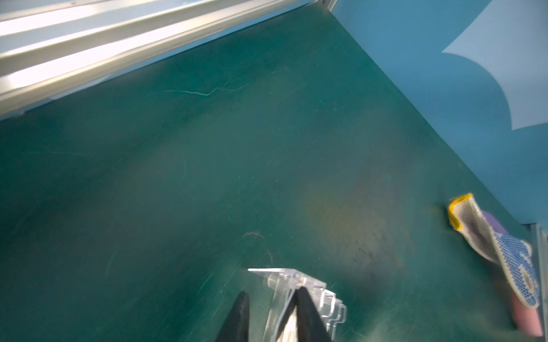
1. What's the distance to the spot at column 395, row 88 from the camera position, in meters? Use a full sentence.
The spot at column 395, row 88 has a depth from the camera of 0.424 meters.
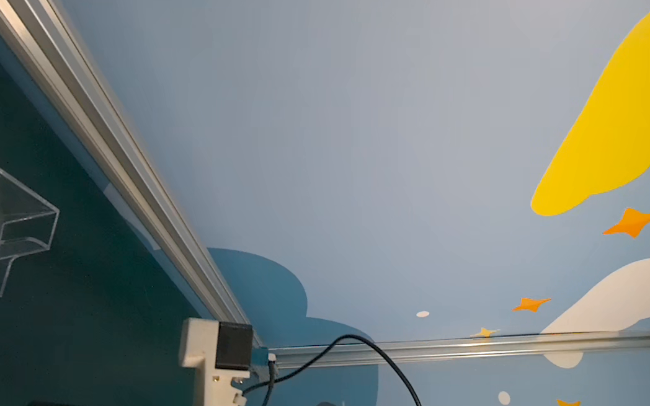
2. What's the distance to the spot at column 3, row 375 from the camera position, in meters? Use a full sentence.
The spot at column 3, row 375 has a depth from the camera of 0.310 meters.
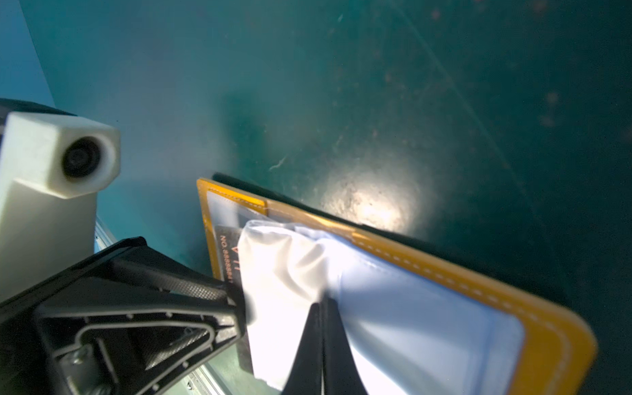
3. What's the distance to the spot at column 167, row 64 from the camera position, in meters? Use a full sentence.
The spot at column 167, row 64 has a depth from the camera of 0.129 meters.
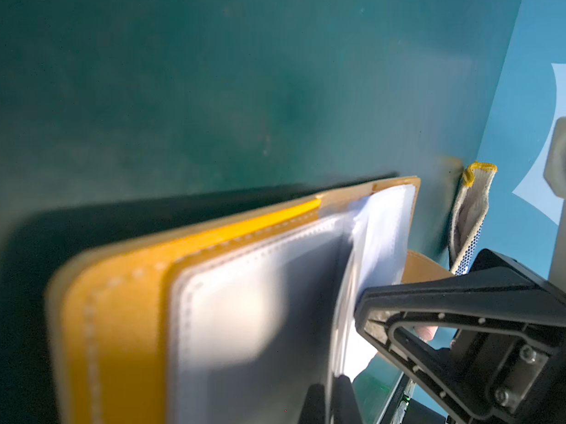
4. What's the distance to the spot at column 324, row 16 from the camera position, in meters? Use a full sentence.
The spot at column 324, row 16 has a depth from the camera of 0.071 meters.
